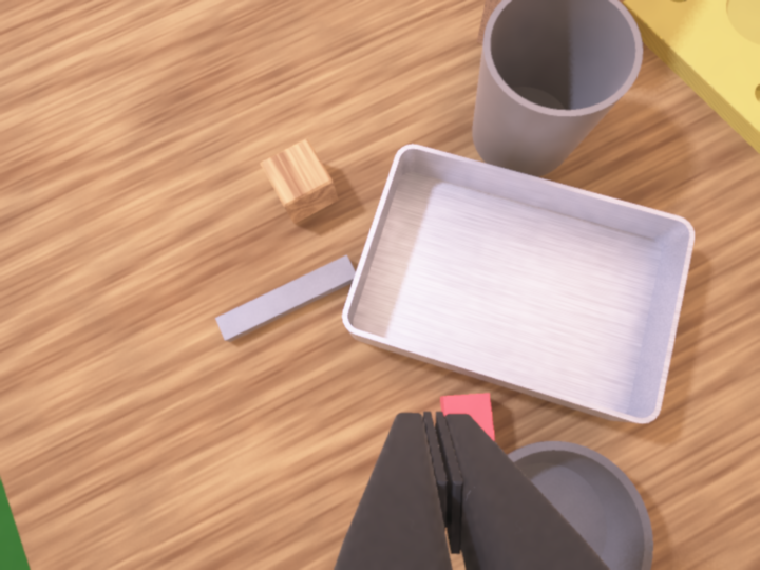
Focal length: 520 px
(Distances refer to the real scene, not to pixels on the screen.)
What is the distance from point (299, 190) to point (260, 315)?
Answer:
7.4 cm
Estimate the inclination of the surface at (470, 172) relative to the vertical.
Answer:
0°
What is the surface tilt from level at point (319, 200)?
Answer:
90°
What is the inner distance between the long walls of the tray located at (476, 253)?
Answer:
10.7 cm
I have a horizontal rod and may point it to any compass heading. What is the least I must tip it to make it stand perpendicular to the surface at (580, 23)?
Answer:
4°
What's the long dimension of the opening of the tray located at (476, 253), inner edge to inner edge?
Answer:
16.0 cm
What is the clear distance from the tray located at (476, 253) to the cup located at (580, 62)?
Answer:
1.0 cm
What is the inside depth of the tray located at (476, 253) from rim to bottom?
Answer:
3.1 cm
